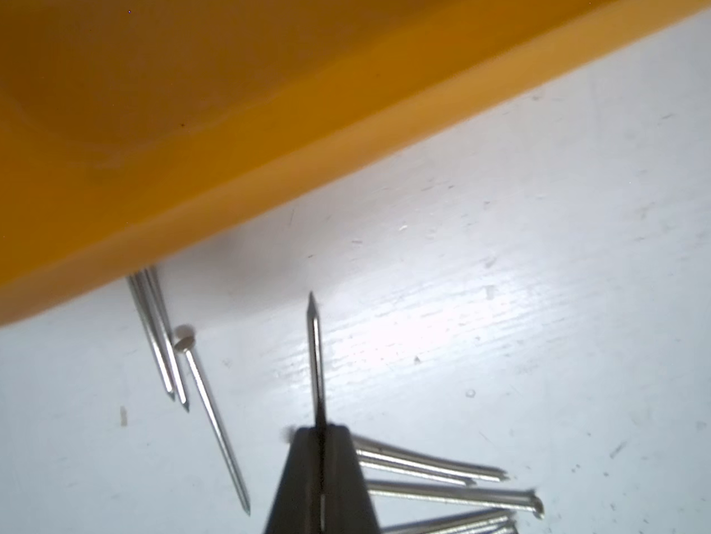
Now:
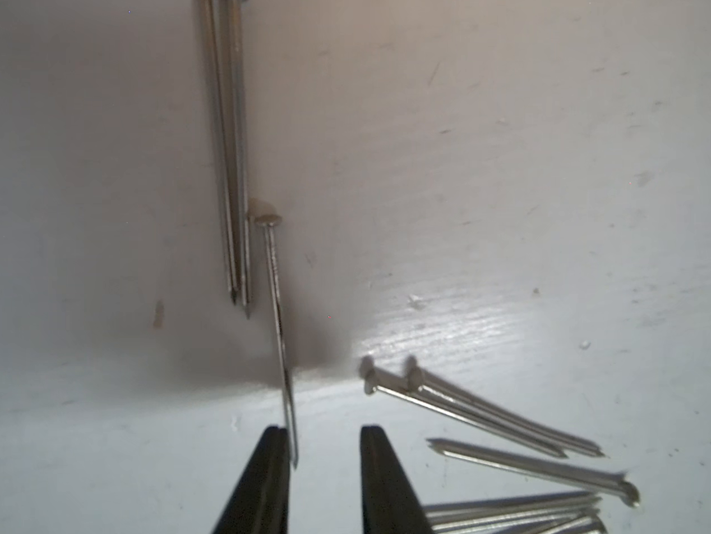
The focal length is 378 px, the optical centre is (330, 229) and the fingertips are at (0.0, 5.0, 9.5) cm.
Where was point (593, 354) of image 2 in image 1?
[480, 400]
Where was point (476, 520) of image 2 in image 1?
out of view
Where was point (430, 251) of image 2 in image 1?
[320, 342]
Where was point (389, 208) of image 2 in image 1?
[280, 315]
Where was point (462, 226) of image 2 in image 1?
[341, 320]
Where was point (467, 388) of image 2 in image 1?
[376, 439]
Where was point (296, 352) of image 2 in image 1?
[230, 430]
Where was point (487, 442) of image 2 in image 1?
[404, 478]
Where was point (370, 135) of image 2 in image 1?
[253, 267]
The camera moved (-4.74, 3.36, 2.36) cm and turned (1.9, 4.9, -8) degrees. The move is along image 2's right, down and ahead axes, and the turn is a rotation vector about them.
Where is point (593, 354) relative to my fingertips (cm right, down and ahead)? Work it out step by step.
In image 1: (480, 400)
Lens distortion: small
Without the rotation = (480, 400) rotated by (-1.9, -4.9, 8) degrees = (420, 427)
Parallax in x = 420 − 593 = -173 px
Pixels from centre = 420 − 330 = 90 px
Depth = (focal length × move right − pixels from centre × move ahead) / parallax = (378 × (-4.74) − 90 × 2.36) / (-173) = (-1791.72 − 212.4) / (-173) = -2004.12 / (-173) = 11.6 cm
Right of the camera ≈ 8.1 cm
Down from the camera ≈ 3.6 cm
From the fingertips = (right, down, depth) − fingertips = (8.1, 3.6, 11.6) − (0.0, 5.0, 9.5) = (8.1, -1.4, 2.1) cm
Between the fingers? no
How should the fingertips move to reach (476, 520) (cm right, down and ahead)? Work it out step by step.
In image 1: out of view, so can't triangulate
Estimated depth ≈ 12.8 cm
Right of the camera ≈ 5.0 cm
Down from the camera ≈ 9.2 cm
From the fingertips = (right, down, depth) − fingertips = (5.0, 9.2, 12.8) − (0.0, 5.0, 9.5) = (5.0, 4.2, 3.3) cm
Between the fingers? no
